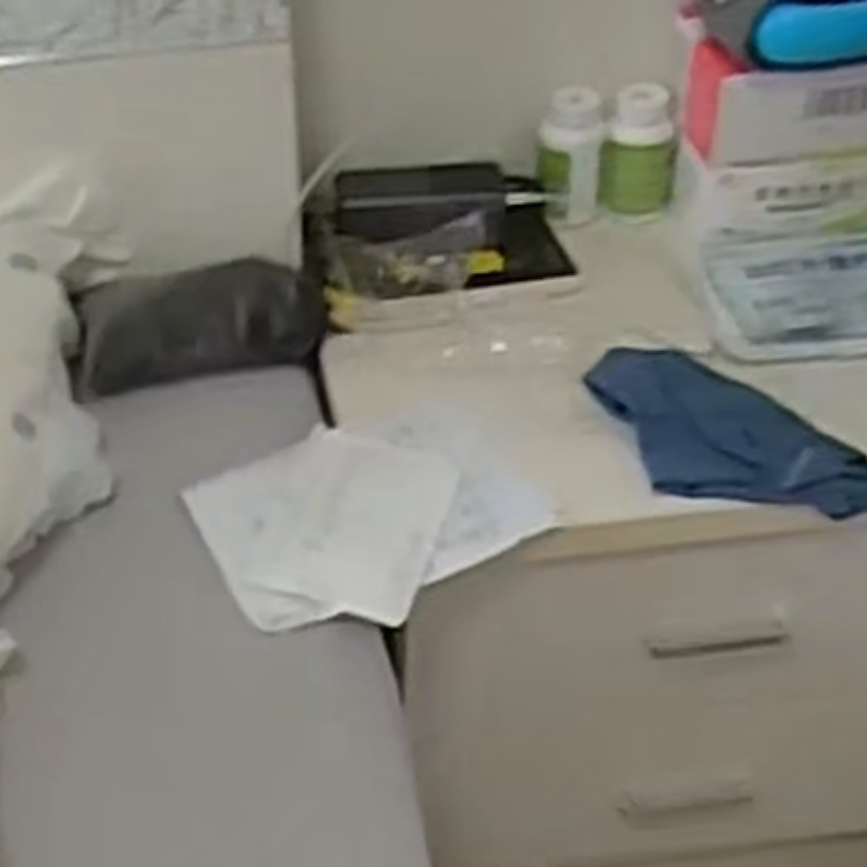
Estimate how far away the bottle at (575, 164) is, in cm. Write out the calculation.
Edge pixels: (570, 85), (570, 227)
Actual size ≈ 11.2 cm
Apparent size = 227 - 85 = 142 px
Focal length ≈ 1510 px
Distance from the camera = focal length × actual size / apparent size = 1510 × 11.2 / 142 = 119.1 cm
